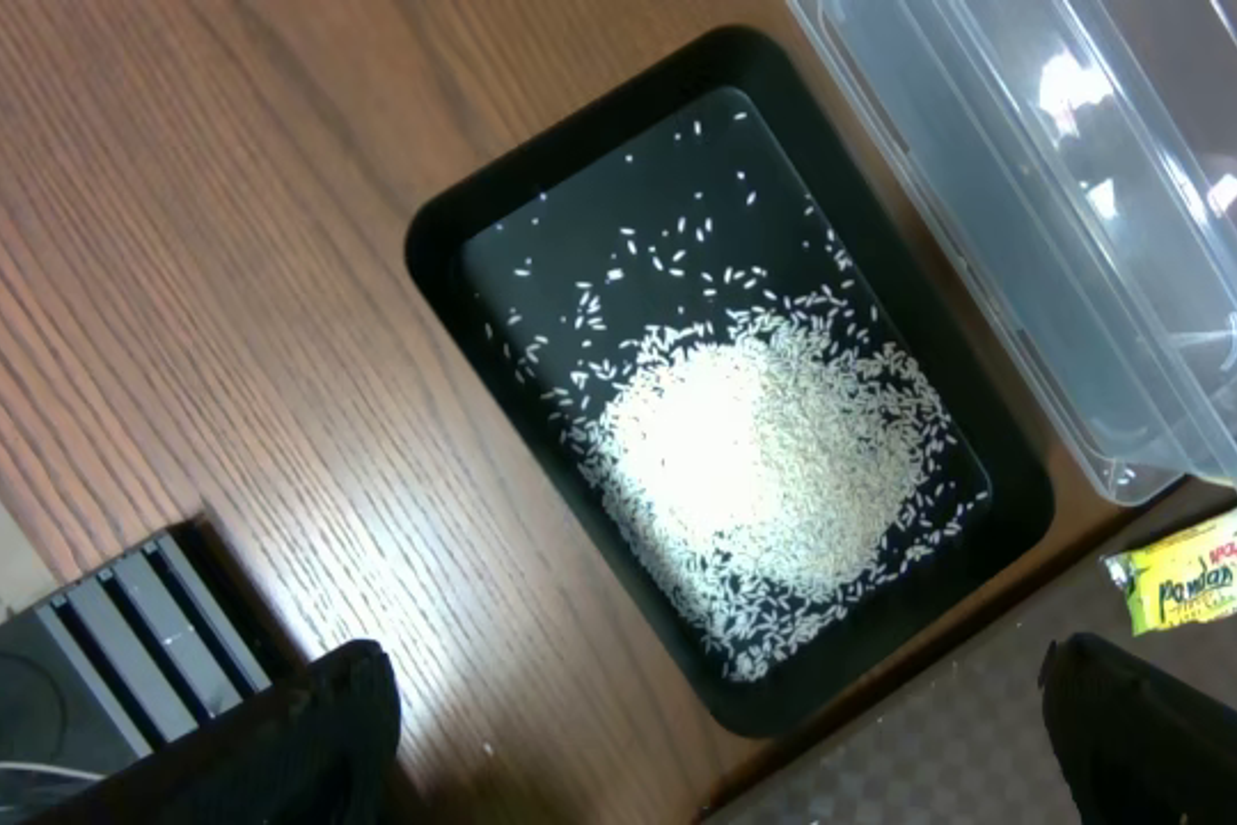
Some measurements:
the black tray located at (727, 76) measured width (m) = 0.199
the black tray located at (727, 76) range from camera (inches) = 13.8
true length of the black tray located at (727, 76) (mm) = 288
